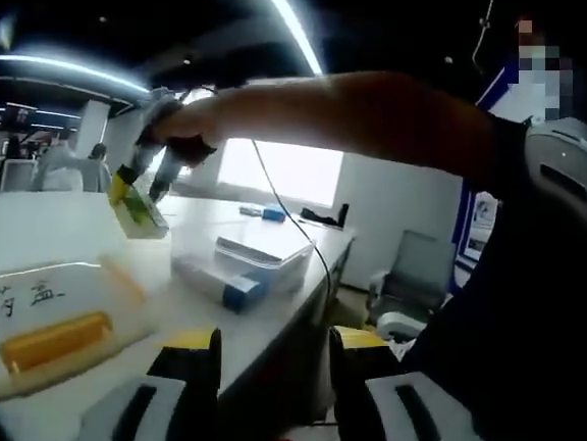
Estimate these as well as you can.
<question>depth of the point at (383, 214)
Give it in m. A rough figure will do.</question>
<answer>2.2 m</answer>
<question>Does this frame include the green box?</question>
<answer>Yes</answer>
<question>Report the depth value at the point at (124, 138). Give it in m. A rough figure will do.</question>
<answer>3.5 m</answer>
